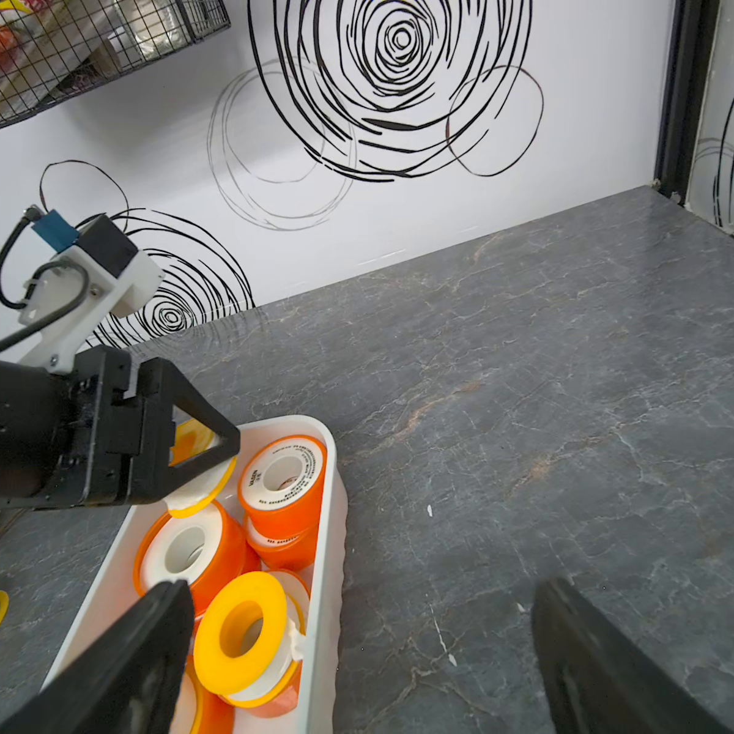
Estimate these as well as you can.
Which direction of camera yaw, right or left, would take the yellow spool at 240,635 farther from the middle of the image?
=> right
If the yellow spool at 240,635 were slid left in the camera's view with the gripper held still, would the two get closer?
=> no
